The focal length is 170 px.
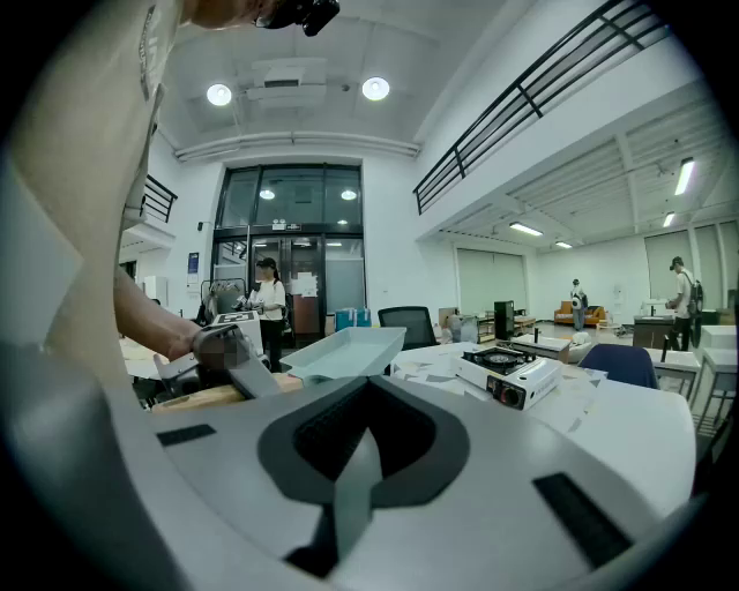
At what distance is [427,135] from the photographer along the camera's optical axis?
3294 millimetres

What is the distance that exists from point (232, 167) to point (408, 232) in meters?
4.799

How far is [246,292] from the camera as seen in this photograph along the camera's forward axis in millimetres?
3262

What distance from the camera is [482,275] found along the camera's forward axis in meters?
4.519

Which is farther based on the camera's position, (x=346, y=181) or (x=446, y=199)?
(x=346, y=181)

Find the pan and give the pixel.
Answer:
(345, 351)

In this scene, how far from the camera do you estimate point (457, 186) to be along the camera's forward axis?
94.19 inches

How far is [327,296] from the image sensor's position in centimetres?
377.7

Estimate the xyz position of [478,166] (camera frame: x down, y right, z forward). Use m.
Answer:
(-1.772, 1.540, 1.925)

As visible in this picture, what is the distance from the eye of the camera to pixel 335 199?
388.8cm

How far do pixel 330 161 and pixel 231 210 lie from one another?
9.018ft

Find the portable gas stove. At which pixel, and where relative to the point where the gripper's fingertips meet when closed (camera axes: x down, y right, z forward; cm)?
(506, 373), offset (20.4, 43.4, 32.9)

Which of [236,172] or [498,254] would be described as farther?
[498,254]

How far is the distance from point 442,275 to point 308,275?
3.194 metres

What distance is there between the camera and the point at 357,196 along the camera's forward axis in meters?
4.016

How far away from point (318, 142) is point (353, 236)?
2.504 meters

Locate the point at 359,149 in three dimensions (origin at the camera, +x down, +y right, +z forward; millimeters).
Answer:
(-3640, -261, 3740)

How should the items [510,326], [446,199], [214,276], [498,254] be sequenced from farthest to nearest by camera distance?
[498,254]
[510,326]
[214,276]
[446,199]

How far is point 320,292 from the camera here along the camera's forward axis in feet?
12.154
